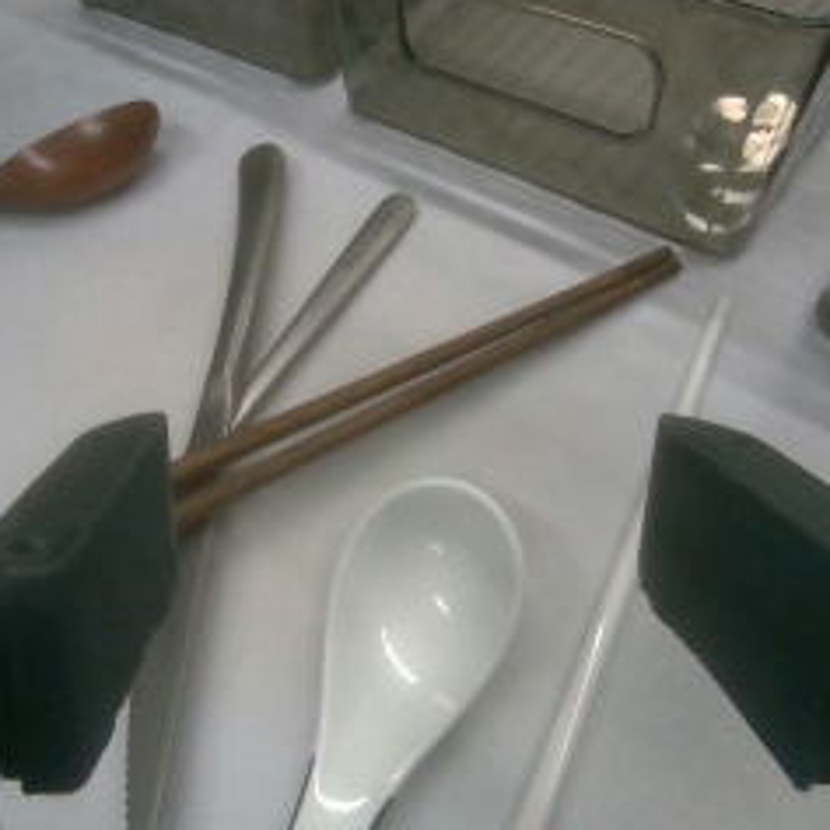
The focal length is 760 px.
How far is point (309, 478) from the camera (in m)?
0.209
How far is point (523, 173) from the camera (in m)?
0.251
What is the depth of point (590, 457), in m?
0.201
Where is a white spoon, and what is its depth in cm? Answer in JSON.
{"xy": [425, 597], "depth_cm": 17.3}
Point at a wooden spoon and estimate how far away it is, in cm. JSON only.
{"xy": [85, 159], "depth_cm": 27.2}
